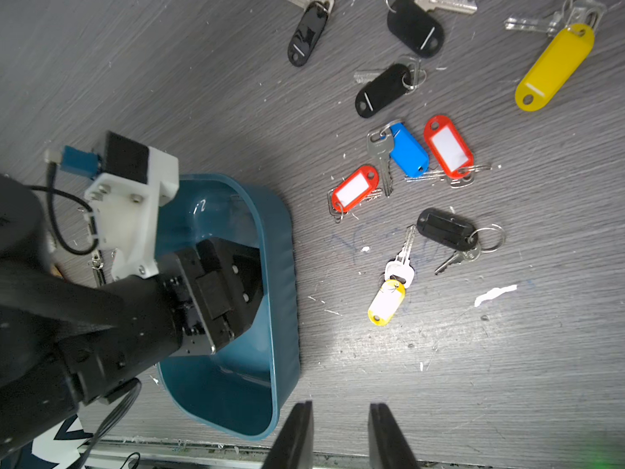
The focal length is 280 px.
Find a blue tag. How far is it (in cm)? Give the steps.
Location: (409, 155)
Endpoints: (394, 137), (424, 173)
Size in pixels = √((424 − 394)² + (173 − 137)²) = 47 px
Physical size ≈ 3.7 cm
Distance = focal length × physical size ÷ size in pixels = 280 × 3.7 ÷ 47 = 22.0 cm
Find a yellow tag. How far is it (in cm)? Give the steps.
Location: (569, 48)
Endpoints: (540, 55), (568, 78)
Size in pixels = √((568 − 540)² + (78 − 55)²) = 36 px
Physical size ≈ 2.2 cm
Distance = focal length × physical size ÷ size in pixels = 280 × 2.2 ÷ 36 = 17.1 cm
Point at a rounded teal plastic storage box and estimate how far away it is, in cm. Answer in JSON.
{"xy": [232, 387], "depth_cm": 34.3}
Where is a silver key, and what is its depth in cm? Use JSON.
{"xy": [381, 146], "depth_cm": 23.9}
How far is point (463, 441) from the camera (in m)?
0.267
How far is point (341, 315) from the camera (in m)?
0.295
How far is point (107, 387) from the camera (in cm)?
14.9
